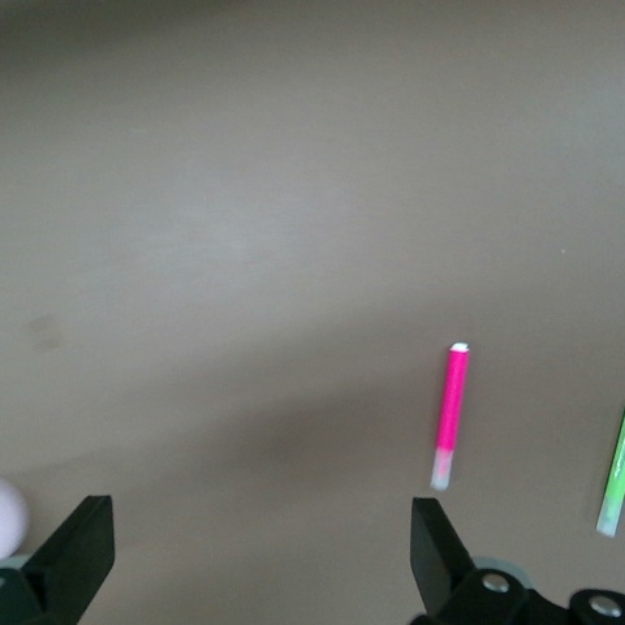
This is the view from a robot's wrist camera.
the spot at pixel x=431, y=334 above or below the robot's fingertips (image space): above
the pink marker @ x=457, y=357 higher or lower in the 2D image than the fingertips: higher
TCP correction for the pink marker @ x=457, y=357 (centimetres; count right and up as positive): (15.3, 0.3)
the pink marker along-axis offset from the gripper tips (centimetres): 28.3
